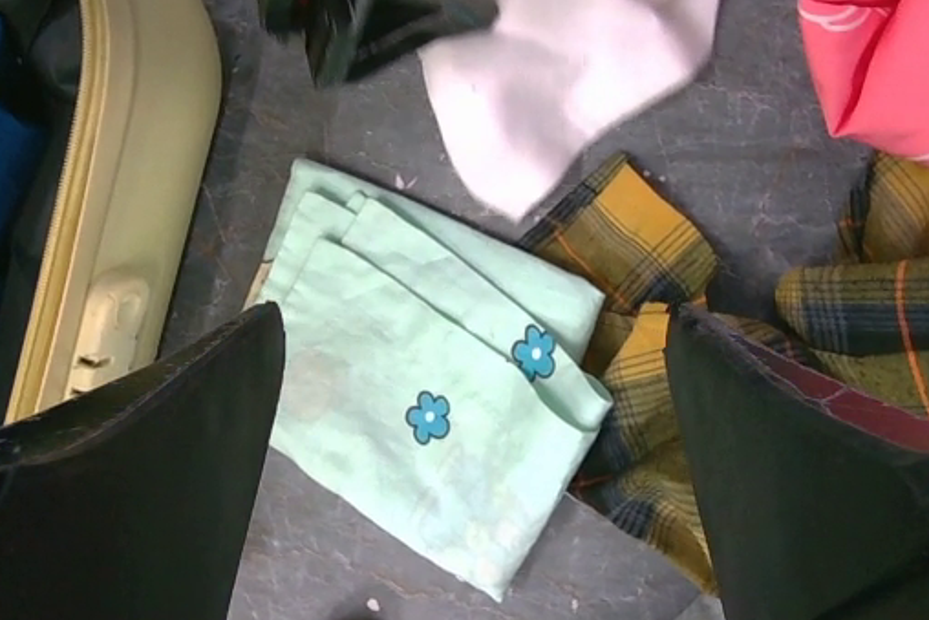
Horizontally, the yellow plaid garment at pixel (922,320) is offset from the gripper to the right.
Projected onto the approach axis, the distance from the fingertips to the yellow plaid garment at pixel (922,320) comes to 4.6cm.
